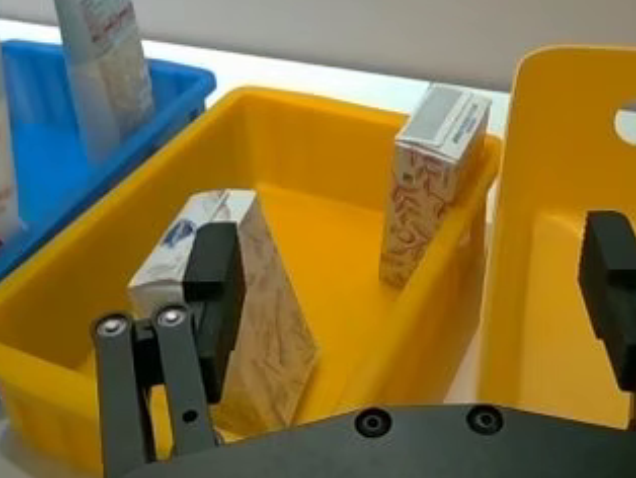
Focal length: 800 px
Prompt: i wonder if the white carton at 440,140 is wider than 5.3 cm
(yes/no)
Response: no

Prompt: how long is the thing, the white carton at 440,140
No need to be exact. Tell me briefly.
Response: About 10 cm.

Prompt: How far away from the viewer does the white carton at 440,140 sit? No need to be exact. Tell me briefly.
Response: Around 39 cm.

